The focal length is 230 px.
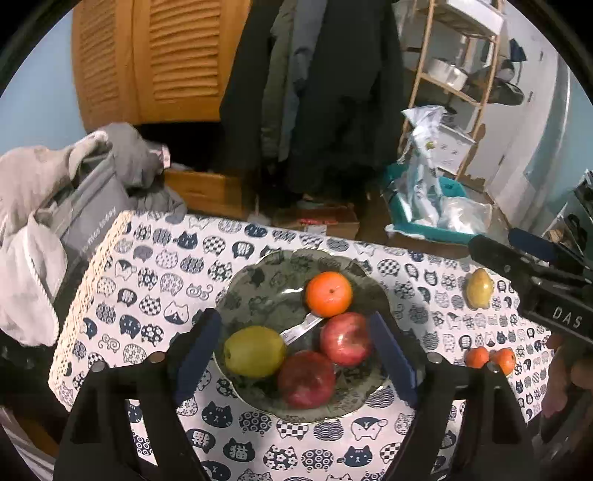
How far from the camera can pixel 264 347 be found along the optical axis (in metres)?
0.247

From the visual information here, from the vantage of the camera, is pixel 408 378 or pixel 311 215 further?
pixel 311 215

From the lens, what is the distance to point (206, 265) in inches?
14.29

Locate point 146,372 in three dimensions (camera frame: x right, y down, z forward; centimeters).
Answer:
(-5.5, 4.5, 6.2)

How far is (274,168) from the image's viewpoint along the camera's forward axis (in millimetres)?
601

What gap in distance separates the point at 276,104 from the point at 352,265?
39.5cm

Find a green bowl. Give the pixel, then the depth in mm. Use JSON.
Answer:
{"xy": [259, 285], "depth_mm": 357}

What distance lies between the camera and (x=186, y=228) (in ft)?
1.261

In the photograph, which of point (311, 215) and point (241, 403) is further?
point (311, 215)

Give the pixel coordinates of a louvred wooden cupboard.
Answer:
[156,59]

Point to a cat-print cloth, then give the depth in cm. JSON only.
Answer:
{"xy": [156, 296], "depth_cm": 31.8}

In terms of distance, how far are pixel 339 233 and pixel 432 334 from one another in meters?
0.504

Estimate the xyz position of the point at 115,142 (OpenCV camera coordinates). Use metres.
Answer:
(-0.533, -0.319, 0.460)

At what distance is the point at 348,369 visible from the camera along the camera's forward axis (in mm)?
288

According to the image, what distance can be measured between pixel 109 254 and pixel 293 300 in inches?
14.00

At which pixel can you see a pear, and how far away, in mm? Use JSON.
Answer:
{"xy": [254, 352], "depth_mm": 240}

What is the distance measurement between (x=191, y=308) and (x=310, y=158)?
0.408m

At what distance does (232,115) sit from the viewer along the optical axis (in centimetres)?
48.2

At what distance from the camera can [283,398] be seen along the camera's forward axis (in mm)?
224

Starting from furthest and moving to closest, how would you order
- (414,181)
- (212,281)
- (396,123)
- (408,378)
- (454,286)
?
(414,181) → (396,123) → (454,286) → (212,281) → (408,378)

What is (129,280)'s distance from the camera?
0.320m
